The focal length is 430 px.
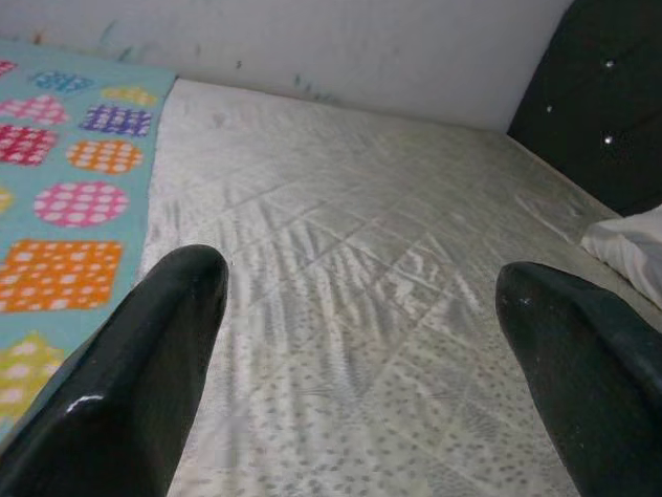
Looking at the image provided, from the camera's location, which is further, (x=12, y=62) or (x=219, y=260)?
(x=12, y=62)

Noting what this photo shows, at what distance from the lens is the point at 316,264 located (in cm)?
67.4

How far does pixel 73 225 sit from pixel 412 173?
75.7 centimetres

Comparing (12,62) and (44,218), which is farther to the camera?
(12,62)

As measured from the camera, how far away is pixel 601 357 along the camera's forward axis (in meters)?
0.066

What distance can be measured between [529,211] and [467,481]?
81.6cm

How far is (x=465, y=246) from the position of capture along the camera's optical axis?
83.7cm

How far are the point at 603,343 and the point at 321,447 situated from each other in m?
0.411

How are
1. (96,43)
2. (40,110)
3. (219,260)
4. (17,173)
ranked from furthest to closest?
1. (96,43)
2. (40,110)
3. (17,173)
4. (219,260)

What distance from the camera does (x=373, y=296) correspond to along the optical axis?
0.643 m

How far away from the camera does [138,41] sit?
1.190 meters

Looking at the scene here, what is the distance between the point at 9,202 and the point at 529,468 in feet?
2.537

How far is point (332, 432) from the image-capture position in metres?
0.446

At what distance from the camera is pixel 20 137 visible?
76.4 centimetres

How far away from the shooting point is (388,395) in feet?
1.637

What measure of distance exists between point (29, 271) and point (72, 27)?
918 millimetres

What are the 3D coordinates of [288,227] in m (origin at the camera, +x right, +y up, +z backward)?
(-0.073, 0.038, -0.742)

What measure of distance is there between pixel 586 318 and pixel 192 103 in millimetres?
1173

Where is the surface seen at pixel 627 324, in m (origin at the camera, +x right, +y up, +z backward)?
(0.048, -0.012, -0.067)

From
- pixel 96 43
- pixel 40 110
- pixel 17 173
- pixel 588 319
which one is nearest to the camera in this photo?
pixel 588 319

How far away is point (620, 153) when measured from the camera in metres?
1.209

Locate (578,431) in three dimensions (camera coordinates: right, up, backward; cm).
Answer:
(4.3, -3.2, -7.2)
